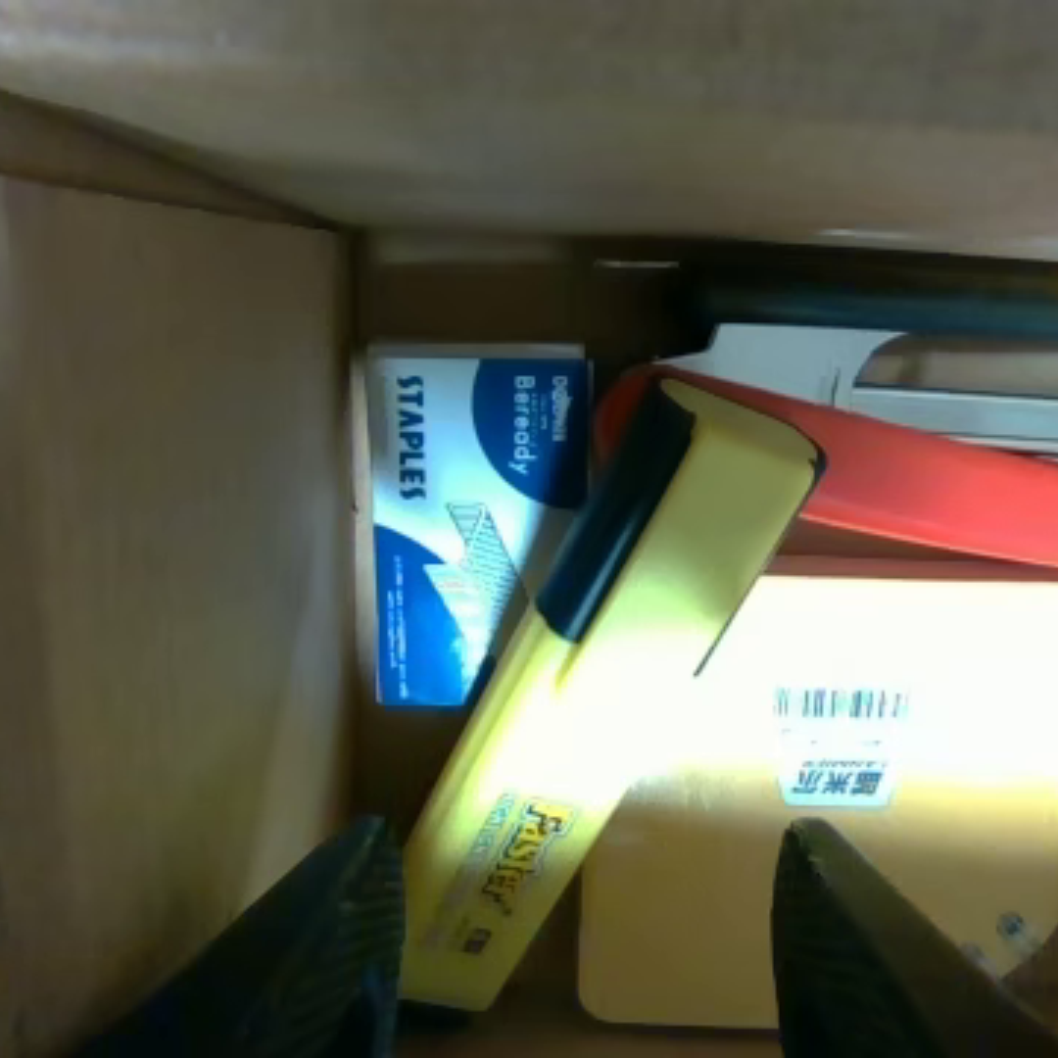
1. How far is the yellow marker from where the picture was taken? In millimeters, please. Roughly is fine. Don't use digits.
one hundred ten millimetres
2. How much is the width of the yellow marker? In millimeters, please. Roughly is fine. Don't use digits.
twenty-four millimetres
